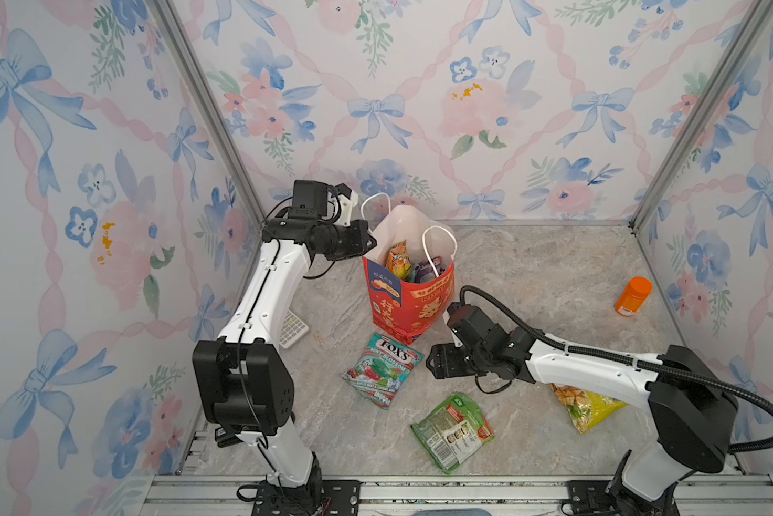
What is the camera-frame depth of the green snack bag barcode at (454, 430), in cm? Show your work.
Physical size ≈ 14.6 cm
Edge pixels: (427, 452), (481, 409)
Size in the image = sqrt((481 - 427)^2 + (452 - 409)^2) = 69 px
Focal length ≈ 390 px
Depth = focal length * physical size / size in the image = 390 * 14.6 / 69 = 82.5 cm
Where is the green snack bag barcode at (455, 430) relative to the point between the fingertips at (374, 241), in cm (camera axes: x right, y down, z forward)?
17.5, 39.9, -2.9
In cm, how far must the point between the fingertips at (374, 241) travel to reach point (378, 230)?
2.7
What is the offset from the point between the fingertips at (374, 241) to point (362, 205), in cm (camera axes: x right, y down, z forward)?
-1.7, -7.1, -6.1
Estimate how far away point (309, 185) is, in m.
0.662
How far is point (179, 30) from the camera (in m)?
0.817
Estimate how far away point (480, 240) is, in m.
1.191
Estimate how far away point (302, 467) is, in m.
0.645
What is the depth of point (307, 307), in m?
1.043
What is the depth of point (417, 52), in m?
0.885
